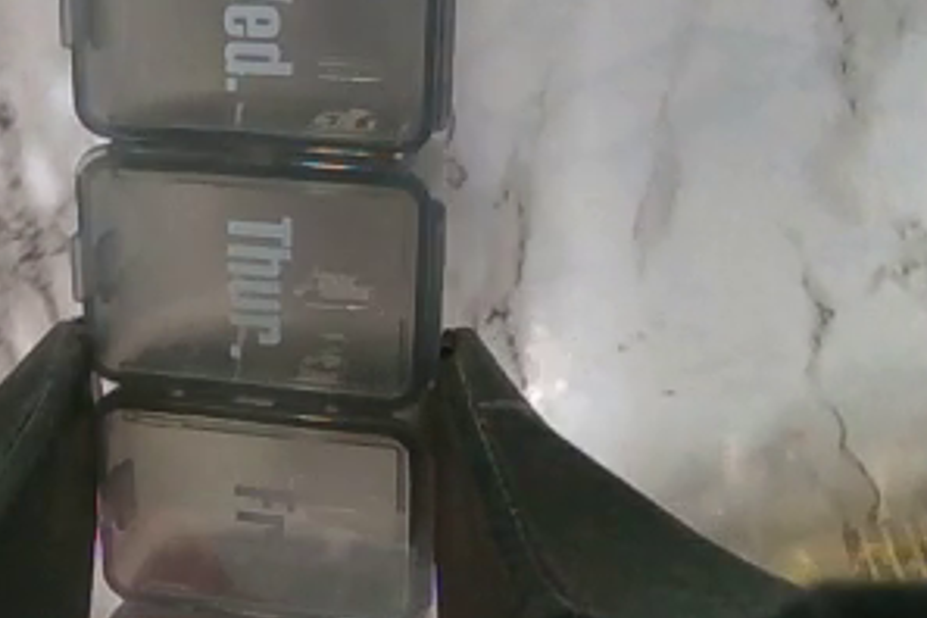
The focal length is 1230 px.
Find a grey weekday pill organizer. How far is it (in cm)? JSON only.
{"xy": [238, 4], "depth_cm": 12.1}
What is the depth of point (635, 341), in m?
0.195
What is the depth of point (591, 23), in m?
0.185
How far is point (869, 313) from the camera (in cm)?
18.5
